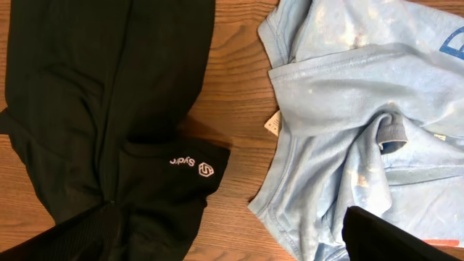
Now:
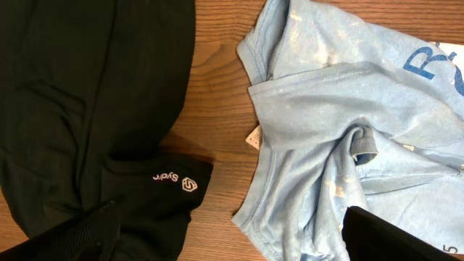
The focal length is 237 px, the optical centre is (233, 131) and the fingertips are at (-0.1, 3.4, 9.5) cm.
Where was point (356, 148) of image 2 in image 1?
[383, 136]
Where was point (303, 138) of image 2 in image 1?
[325, 125]
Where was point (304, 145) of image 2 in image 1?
[326, 132]
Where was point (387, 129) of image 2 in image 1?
[418, 116]
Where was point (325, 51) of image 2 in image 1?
[352, 32]
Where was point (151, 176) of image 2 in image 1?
[168, 160]
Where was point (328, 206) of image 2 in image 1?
[349, 195]
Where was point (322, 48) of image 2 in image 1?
[350, 28]
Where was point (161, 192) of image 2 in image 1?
[177, 176]
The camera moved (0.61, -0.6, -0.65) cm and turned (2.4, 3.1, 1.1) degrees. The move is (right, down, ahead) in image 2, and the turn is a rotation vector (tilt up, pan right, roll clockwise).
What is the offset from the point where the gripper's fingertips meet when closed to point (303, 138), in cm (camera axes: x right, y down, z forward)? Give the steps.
Same point in image 1: (325, 125)
Lens distortion: small
With the camera's turn undone = (325, 125) rotated by (-2.4, -3.1, -1.1) degrees = (310, 133)
Parallax in x = 310 − 303 = 7 px, too small to triangulate
Estimated depth ≈ 24.4 cm
Right of the camera = (x − centre x) × depth ÷ focal length = (303 − 233) × 24.4 ÷ 237 = 7.2 cm
Down from the camera = (y − centre y) × depth ÷ focal length = (138 − 131) × 24.4 ÷ 237 = 0.7 cm
From the fingertips = (right, down, depth) − fingertips = (7.2, 0.7, 24.4) − (-0.1, 3.4, 9.5) = (7.3, -2.7, 14.9) cm
Would the fingertips close on that exact spot? no
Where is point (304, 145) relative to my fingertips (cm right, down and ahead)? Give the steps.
Same point in image 1: (326, 132)
Lens distortion: small
With the camera's turn undone = (326, 132) rotated by (-2.4, -3.1, -1.1) degrees = (312, 140)
Parallax in x = 312 − 304 = 8 px, too small to triangulate
Estimated depth ≈ 24.6 cm
Right of the camera = (x − centre x) × depth ÷ focal length = (304 − 233) × 24.6 ÷ 237 = 7.4 cm
Down from the camera = (y − centre y) × depth ÷ focal length = (145 − 131) × 24.6 ÷ 237 = 1.5 cm
From the fingertips = (right, down, depth) − fingertips = (7.4, 1.5, 24.6) − (-0.1, 3.4, 9.5) = (7.5, -1.9, 15.1) cm
Would the fingertips close on that exact spot? no
